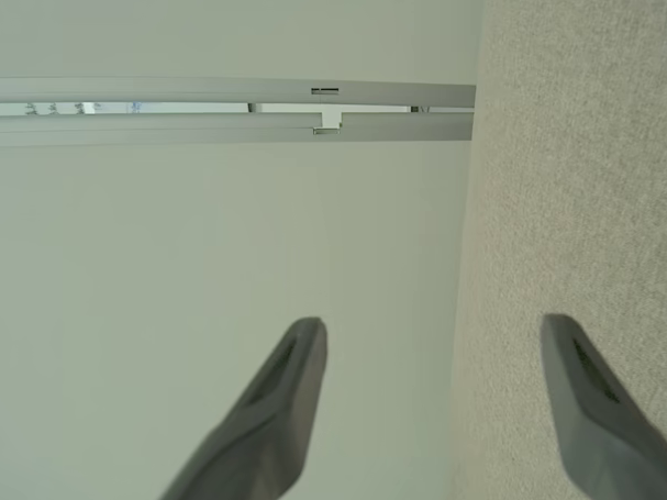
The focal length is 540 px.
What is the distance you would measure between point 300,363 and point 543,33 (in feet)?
0.787

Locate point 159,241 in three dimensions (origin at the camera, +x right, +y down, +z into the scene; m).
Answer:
(-0.249, -0.011, 0.833)

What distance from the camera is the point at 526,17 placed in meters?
0.291

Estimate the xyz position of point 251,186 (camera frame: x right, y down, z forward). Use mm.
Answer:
(-113, -88, 795)

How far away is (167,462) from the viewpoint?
1024mm

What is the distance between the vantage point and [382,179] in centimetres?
78.8

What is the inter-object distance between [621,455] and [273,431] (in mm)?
51

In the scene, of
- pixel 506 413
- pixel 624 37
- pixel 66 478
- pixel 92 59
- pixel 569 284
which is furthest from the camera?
pixel 66 478

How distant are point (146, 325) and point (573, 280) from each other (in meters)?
0.781

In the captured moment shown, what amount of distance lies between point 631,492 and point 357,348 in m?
0.864

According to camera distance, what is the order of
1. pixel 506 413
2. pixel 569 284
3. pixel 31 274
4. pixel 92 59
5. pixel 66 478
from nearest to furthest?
pixel 569 284 < pixel 506 413 < pixel 92 59 < pixel 31 274 < pixel 66 478

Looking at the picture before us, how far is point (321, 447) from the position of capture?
1010 mm

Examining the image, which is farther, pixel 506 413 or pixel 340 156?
pixel 340 156

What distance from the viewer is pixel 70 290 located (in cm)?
87.0

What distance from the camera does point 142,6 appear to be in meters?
0.698

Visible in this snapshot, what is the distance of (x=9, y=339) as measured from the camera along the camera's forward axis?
0.906m

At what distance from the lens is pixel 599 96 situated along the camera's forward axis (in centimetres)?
21.0

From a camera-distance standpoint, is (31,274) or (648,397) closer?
(648,397)

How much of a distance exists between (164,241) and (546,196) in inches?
26.39

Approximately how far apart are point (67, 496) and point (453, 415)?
2.866 ft

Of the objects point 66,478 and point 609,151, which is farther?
point 66,478

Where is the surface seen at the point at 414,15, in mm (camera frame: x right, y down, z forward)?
(104, -295, 695)

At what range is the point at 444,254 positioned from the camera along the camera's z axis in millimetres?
839
